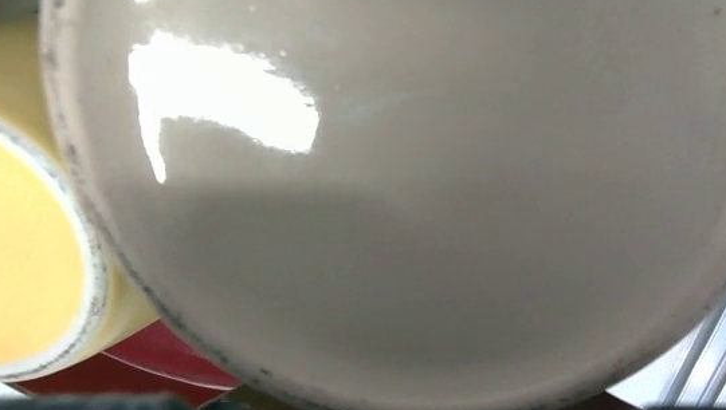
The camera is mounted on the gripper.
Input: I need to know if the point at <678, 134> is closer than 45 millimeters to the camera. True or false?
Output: False.
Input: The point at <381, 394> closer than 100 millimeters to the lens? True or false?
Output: True.
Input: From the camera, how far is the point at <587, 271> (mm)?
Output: ~71 millimeters.
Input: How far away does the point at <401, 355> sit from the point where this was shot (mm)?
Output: ~76 millimeters.
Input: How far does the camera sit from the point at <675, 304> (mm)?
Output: ~69 millimeters.
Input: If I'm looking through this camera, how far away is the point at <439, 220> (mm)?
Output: ~73 millimeters.
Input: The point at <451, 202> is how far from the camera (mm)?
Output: ~73 millimeters.
